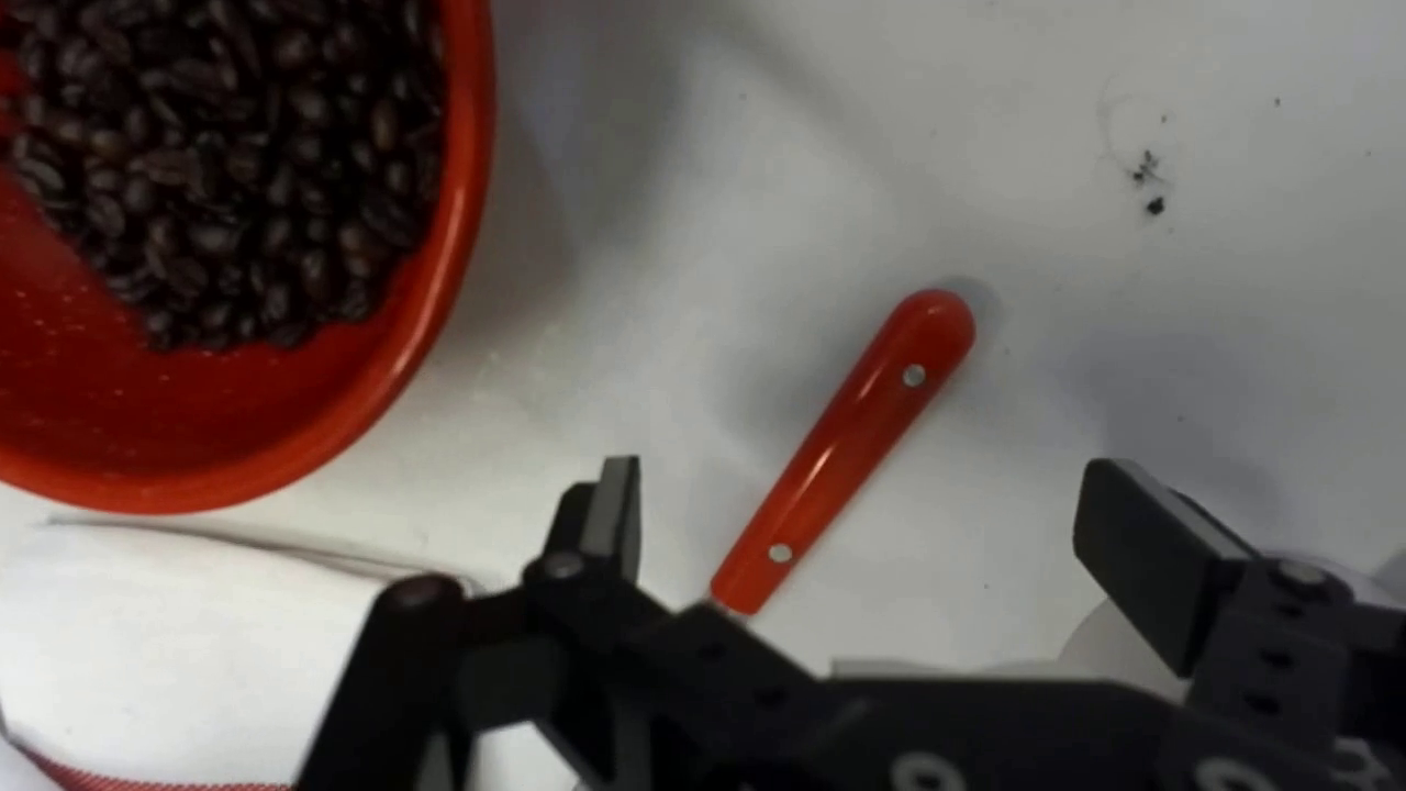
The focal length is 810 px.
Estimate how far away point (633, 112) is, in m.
0.172
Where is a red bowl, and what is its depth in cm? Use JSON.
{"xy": [438, 296], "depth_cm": 13.7}
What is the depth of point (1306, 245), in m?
0.159
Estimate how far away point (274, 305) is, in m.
0.183
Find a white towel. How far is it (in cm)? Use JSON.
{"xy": [188, 649], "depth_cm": 22.9}
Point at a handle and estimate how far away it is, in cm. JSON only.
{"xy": [845, 450], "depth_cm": 18.1}
